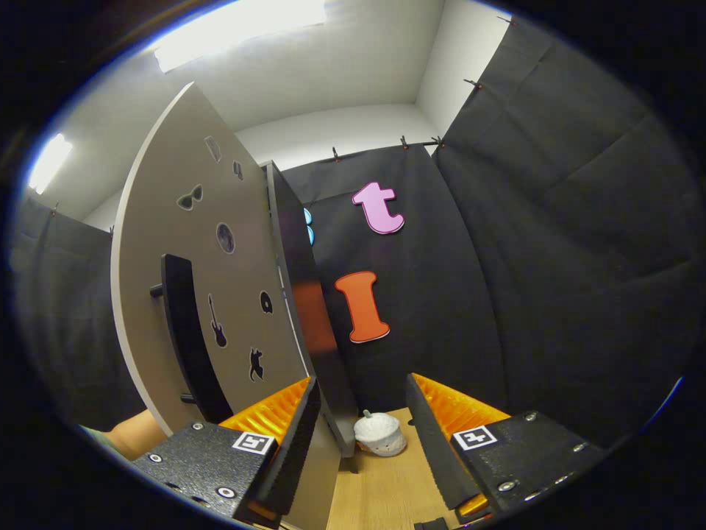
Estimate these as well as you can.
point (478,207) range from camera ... 92 centimeters
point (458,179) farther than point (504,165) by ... 33 centimeters
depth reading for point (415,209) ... 108 centimeters
